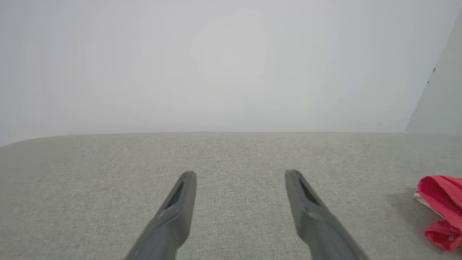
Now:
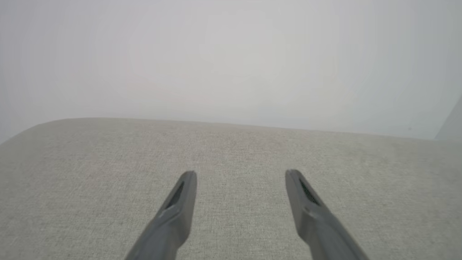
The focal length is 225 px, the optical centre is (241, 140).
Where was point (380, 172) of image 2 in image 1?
[345, 169]
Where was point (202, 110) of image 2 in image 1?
[173, 120]
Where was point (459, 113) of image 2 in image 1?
[425, 105]
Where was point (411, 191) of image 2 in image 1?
[375, 186]
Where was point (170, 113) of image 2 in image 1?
[140, 125]
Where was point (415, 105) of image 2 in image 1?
[383, 100]
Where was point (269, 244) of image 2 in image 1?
[231, 254]
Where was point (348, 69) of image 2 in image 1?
[315, 70]
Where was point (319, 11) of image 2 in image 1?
[280, 15]
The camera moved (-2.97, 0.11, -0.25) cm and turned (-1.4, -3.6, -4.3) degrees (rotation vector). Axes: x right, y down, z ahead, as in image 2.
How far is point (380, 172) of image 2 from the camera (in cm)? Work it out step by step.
Same point in image 1: (345, 169)
Lens distortion: small
Without the rotation = (345, 169) rotated by (1.4, 3.6, 4.3) degrees = (360, 173)
Shift in x = 360 - 380 = -20 px
Pixels from centre = 360 - 241 = 119 px
Depth = (focal length × move right - pixels from centre × move ahead) / shift = (225 × (-2.97) - 119 × (-0.25)) / (-20) = (-668.25 - (-29.75)) / (-20) = -638.5 / (-20) = 31.9 cm
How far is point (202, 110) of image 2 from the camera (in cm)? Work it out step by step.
Same point in image 1: (173, 120)
Lens distortion: small
Without the rotation = (173, 120) rotated by (1.4, 3.6, 4.3) degrees = (190, 110)
Shift in x = 190 - 202 = -12 px
Pixels from centre = 190 - 241 = -51 px
Depth = (focal length × move right - pixels from centre × move ahead) / shift = (225 × (-2.97) - (-51) × (-0.25)) / (-12) = (-668.25 - 12.75) / (-12) = -681 / (-12) = 56.8 cm
